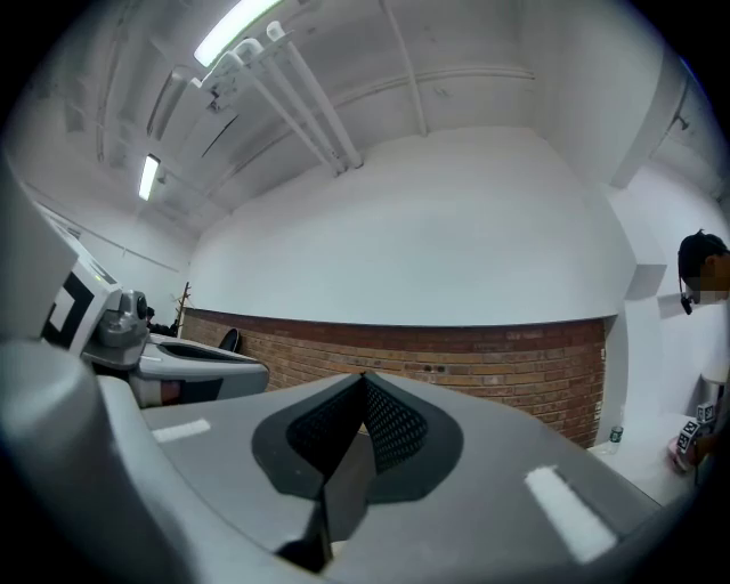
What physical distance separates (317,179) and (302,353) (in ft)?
5.283

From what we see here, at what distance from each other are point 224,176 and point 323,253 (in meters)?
2.129

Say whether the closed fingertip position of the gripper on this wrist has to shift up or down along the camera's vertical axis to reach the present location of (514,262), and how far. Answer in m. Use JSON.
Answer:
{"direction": "up", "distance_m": 0.185}

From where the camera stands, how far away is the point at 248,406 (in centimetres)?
5.9

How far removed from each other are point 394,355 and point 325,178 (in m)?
1.639

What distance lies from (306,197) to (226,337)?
1.662 m

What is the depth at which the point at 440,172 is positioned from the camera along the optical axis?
1012mm

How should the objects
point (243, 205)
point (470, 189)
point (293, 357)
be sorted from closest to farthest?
point (470, 189) → point (293, 357) → point (243, 205)

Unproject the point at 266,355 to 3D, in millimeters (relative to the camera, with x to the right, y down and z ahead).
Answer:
(-859, 584, 1343)

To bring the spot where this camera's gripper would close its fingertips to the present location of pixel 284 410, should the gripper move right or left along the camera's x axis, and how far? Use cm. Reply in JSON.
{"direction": "left", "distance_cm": 2.6}

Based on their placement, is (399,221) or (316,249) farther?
(316,249)

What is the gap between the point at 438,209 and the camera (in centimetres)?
94.6

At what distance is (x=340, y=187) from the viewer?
1.347 metres

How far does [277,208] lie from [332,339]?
1.522 metres

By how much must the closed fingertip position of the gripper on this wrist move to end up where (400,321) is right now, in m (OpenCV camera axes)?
(0.195, 0.111, 0.755)

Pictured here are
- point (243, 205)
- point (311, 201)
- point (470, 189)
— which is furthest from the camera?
point (243, 205)

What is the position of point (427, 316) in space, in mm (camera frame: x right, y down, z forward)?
(311, 136, 816)

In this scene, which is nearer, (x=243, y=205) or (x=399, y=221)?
(x=399, y=221)

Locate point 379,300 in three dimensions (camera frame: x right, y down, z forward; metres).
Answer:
(0.083, 0.063, 0.938)

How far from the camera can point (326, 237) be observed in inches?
48.21

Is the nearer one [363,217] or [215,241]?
[363,217]

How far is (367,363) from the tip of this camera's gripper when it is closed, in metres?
0.978

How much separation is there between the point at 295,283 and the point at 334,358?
0.604 m

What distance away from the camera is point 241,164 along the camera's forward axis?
1.558m

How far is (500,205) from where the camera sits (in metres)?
0.798

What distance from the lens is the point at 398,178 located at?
3.725 feet

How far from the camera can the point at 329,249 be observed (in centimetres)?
118.4
